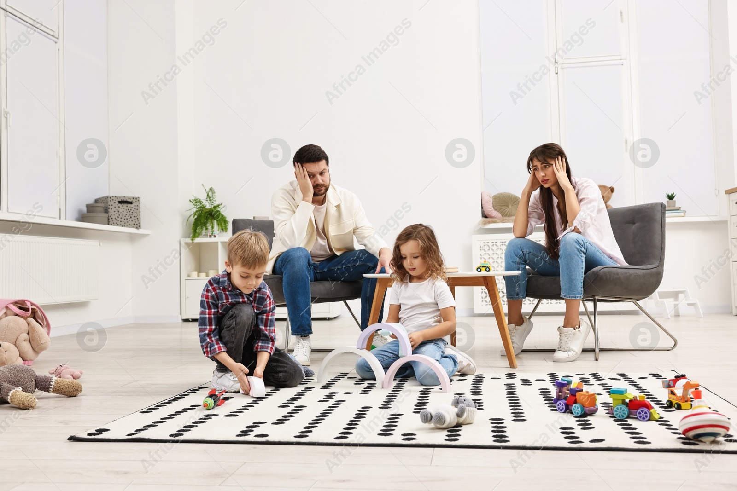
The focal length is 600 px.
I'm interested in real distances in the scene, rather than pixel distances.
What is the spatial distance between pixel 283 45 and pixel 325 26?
382 mm

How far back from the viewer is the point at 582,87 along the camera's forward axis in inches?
188

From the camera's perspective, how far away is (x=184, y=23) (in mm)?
4898

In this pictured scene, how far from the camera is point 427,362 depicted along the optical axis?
173cm

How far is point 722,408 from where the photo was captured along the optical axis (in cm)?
144

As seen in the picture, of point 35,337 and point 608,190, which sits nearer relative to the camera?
point 35,337

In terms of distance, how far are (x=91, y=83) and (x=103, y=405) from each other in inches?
143

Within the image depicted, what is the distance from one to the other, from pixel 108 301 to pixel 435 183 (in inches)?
104

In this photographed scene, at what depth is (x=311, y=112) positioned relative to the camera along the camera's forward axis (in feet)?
15.9

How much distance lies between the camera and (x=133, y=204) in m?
4.54

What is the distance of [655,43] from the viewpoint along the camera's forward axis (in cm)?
471

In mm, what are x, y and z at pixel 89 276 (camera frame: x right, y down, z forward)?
(-1934, 217, 4137)

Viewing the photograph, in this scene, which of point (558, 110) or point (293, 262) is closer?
point (293, 262)

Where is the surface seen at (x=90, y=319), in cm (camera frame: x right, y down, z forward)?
(-198, 53, 425)

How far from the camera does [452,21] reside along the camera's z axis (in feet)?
15.6

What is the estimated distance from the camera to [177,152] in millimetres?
4688

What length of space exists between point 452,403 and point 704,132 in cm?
421

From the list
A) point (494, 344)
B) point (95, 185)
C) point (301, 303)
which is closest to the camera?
point (301, 303)

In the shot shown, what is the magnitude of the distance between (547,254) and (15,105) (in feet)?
10.7

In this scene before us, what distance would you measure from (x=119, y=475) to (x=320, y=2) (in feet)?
14.9

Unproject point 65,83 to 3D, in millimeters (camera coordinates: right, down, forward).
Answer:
(-2144, -1151, 4223)

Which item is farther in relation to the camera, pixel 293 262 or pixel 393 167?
pixel 393 167

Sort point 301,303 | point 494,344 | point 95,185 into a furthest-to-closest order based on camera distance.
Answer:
1. point 95,185
2. point 494,344
3. point 301,303
